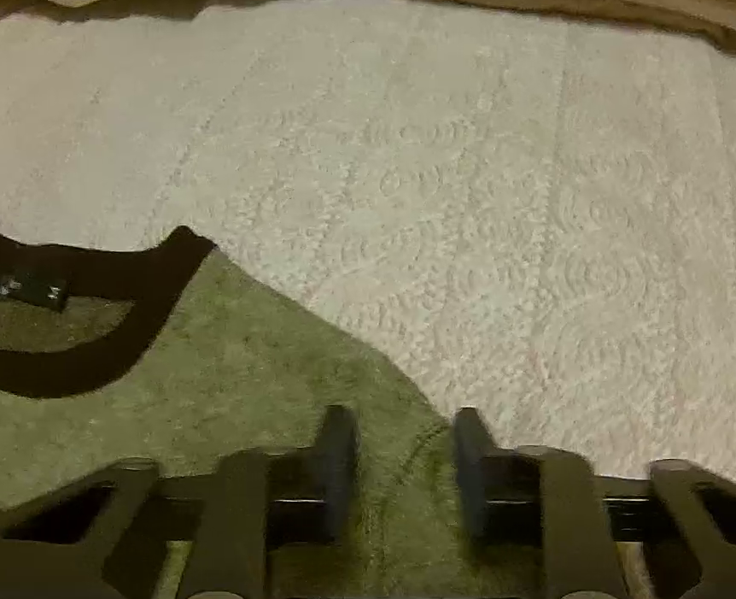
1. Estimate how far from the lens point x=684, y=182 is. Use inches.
8.8 inches
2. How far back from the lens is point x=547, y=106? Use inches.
10.0 inches
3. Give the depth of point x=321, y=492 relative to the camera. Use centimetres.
9.1 centimetres
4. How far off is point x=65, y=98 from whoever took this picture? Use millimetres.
309 millimetres
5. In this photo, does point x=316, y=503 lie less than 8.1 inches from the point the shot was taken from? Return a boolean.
true
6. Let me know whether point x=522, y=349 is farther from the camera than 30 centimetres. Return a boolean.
false
